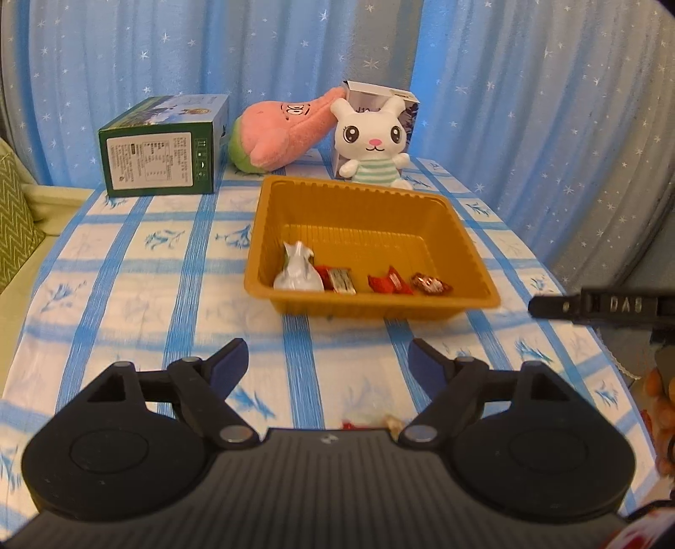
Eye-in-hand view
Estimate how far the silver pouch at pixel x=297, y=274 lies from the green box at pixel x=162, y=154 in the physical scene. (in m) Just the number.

0.315

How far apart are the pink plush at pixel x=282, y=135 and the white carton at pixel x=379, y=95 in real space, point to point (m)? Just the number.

0.189

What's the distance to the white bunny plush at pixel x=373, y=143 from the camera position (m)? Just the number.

0.485

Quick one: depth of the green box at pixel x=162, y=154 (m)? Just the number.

0.434

